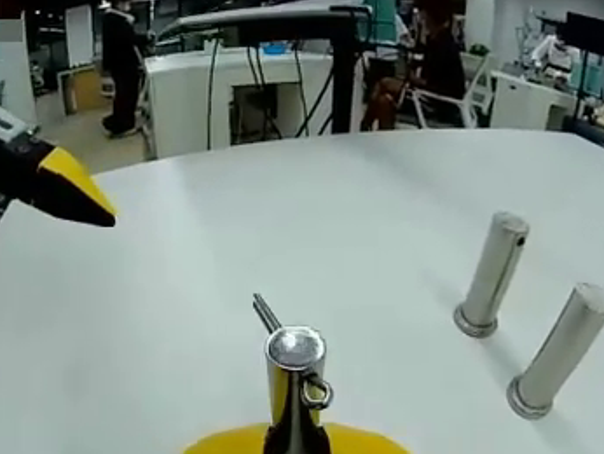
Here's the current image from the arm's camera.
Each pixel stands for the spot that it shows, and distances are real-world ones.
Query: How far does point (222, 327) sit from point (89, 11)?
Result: 5.82 m
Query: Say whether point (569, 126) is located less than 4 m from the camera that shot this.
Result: yep
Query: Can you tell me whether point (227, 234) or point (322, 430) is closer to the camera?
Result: Point (322, 430) is nearer the lens.
